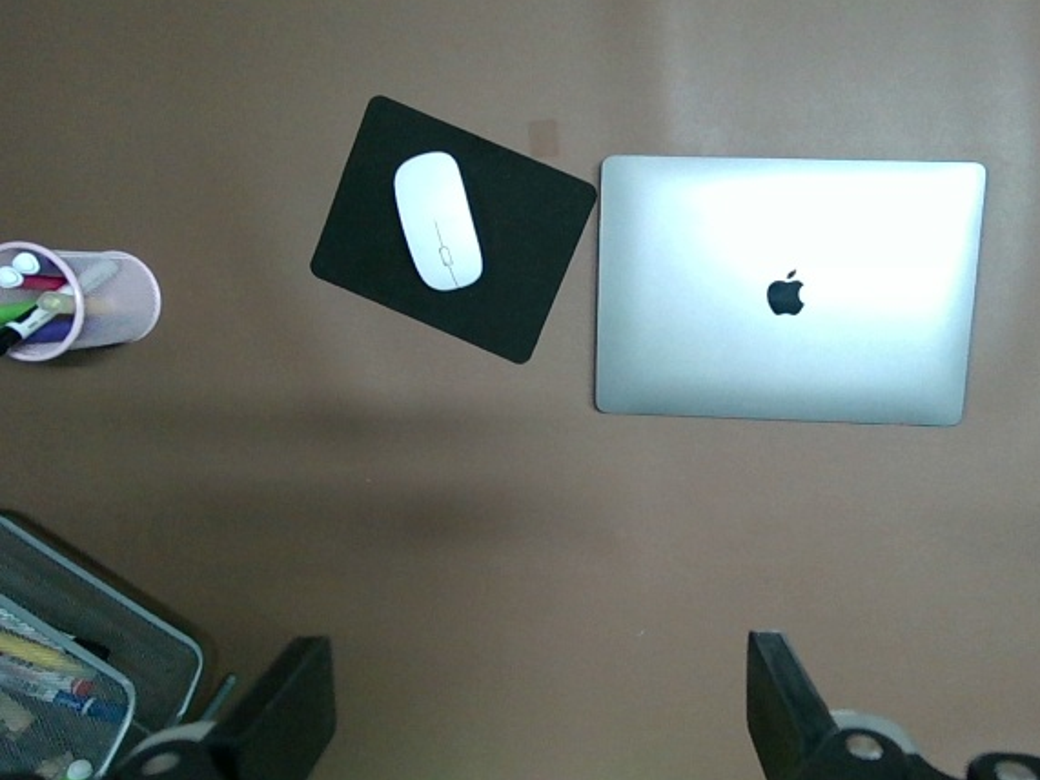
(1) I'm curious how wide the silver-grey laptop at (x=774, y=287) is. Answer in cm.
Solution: 20.7 cm.
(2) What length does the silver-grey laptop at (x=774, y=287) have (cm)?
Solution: 29.9 cm.
